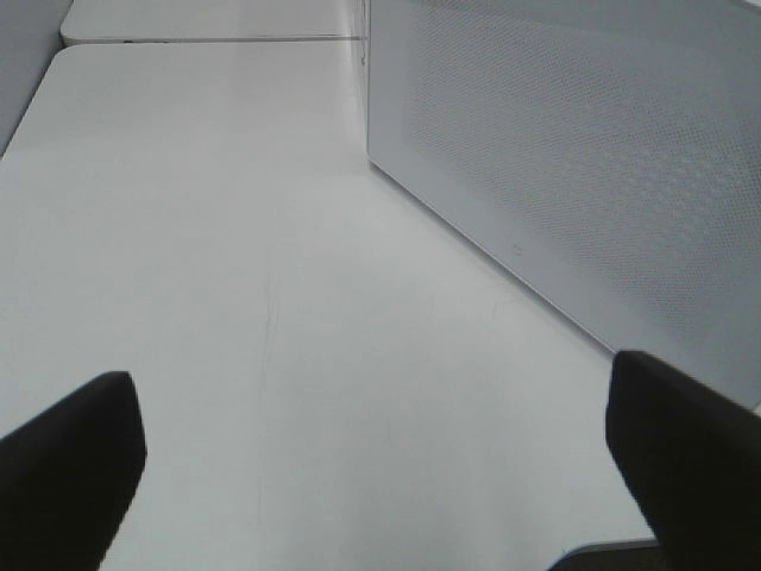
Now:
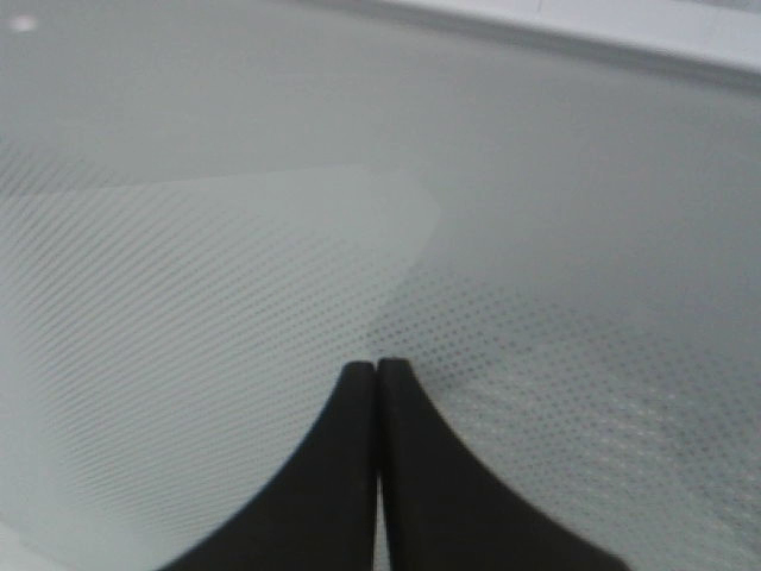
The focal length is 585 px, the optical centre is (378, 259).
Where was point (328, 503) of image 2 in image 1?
on the gripper
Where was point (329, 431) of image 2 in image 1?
on the gripper
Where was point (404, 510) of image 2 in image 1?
on the gripper
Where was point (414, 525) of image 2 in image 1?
on the gripper
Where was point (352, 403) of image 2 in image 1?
on the gripper
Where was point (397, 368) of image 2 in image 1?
on the gripper
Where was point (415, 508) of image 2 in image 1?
on the gripper
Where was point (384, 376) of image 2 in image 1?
on the gripper
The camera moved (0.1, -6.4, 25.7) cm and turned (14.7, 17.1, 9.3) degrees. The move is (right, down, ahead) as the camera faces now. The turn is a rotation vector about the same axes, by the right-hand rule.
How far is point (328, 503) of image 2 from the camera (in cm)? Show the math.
Match in image 1: it moves with the camera, so can't triangulate
Depth ≈ 7.2 cm
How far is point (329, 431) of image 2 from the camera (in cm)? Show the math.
Match in image 1: it moves with the camera, so can't triangulate
Depth ≈ 9.0 cm
